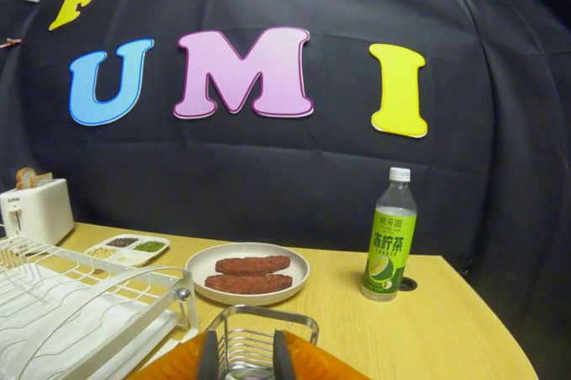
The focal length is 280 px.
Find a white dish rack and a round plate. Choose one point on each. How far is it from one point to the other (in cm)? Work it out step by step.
White dish rack: at (52, 315), depth: about 28.6 cm
Round plate: at (232, 250), depth: about 51.0 cm
Gap across the image: about 25.2 cm
Depth gap = 51.0 - 28.6 = 22.4 cm
Distance = sqrt(gap across the image^2 + depth gap^2) = sqrt(25.2^2 + 22.4^2) = 33.7 cm
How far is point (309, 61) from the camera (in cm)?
54.2
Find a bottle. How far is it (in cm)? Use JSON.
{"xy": [397, 210], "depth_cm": 31.9}
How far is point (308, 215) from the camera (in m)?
0.636
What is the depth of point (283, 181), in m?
0.625
